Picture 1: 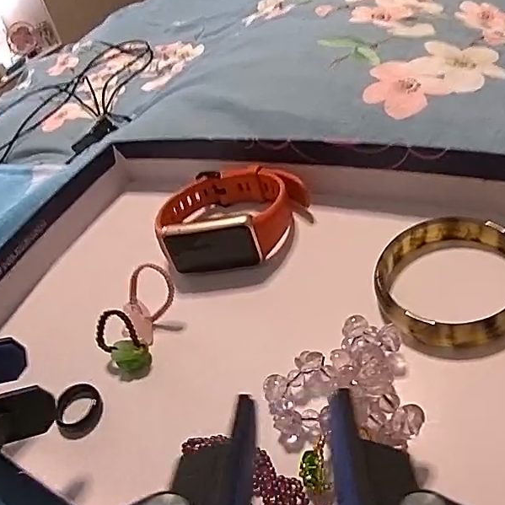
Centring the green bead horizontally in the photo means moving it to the right.
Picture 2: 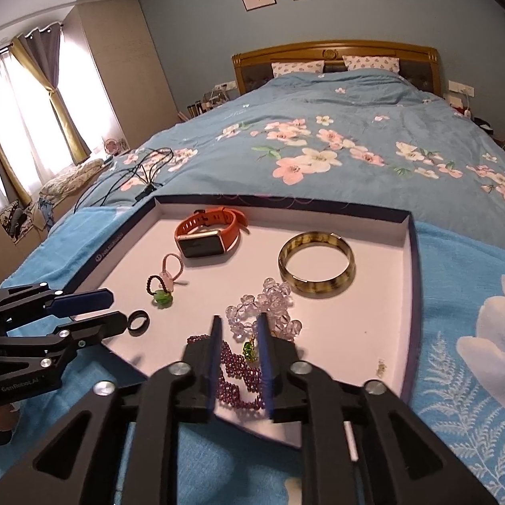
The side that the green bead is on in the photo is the left.
